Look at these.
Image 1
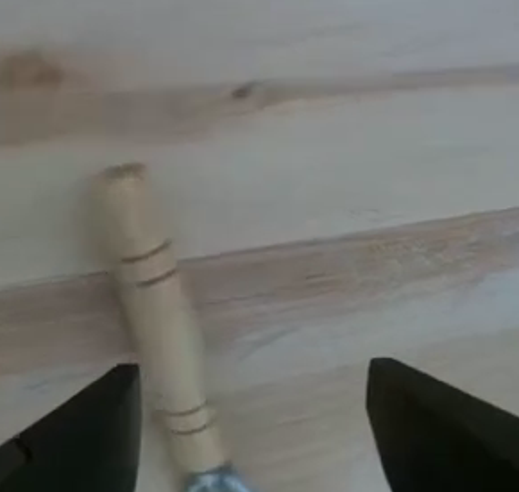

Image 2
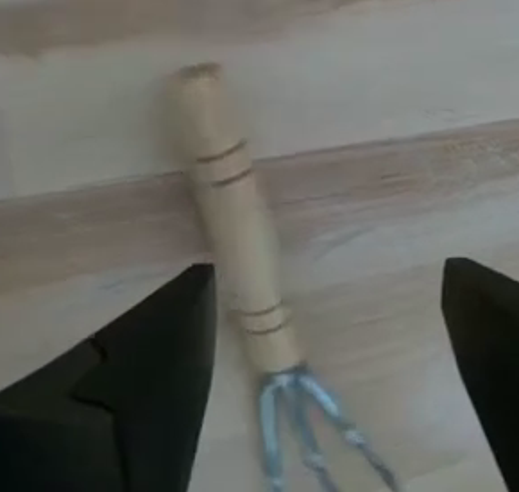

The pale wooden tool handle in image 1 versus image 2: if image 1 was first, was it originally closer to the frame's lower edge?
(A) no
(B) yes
B
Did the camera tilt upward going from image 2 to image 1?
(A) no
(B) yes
B
